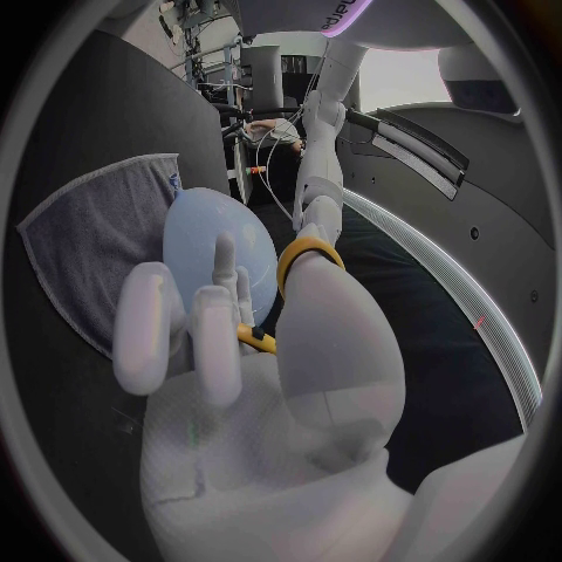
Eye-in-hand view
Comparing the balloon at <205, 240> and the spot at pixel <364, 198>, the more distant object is the spot at pixel <364, 198>.
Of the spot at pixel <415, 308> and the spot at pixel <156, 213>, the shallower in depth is the spot at pixel <156, 213>.
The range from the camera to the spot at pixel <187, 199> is 6.4 inches.
